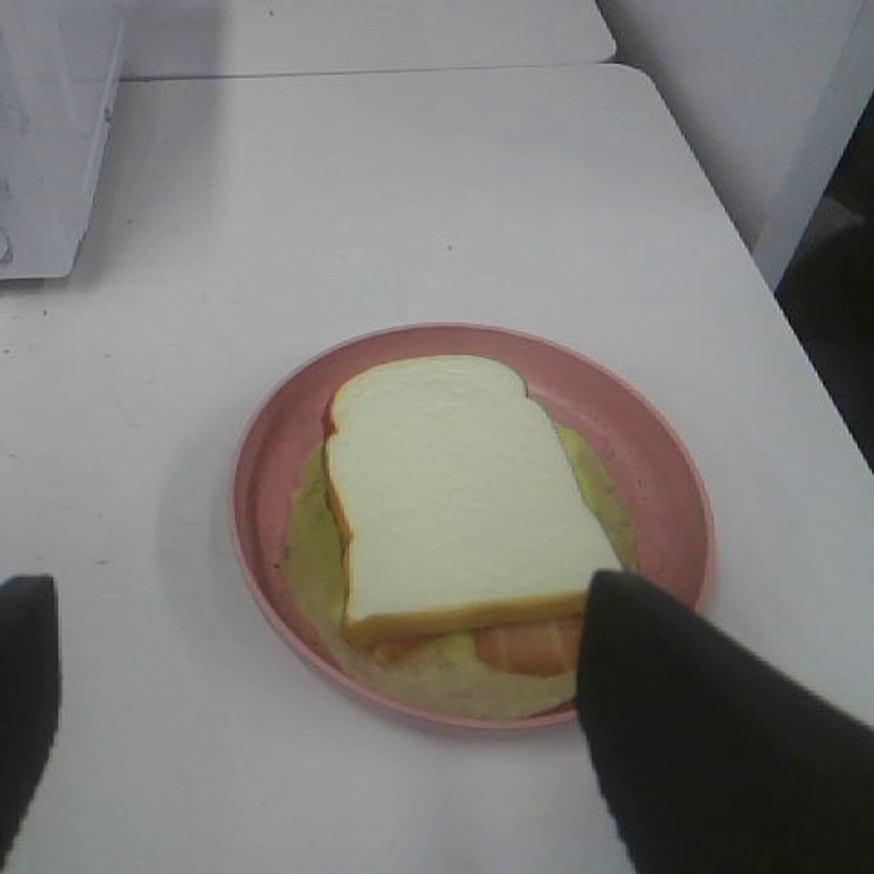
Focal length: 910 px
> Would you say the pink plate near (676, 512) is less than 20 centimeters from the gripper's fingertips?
No
